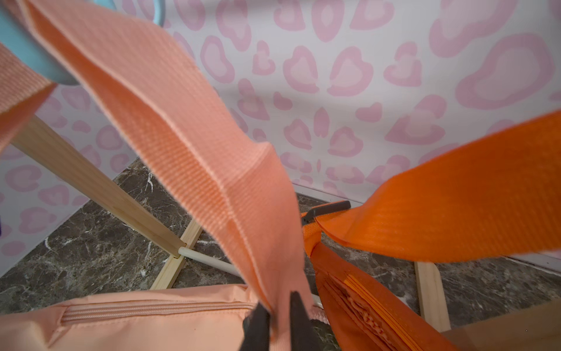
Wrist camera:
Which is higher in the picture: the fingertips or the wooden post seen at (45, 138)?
The wooden post seen at (45, 138).
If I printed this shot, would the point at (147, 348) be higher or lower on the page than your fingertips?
Lower.
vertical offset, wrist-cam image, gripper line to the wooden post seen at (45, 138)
3.6 centimeters up.
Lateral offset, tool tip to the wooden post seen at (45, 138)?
22.3 centimeters left.
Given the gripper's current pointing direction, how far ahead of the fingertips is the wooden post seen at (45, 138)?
~11.5 centimeters.
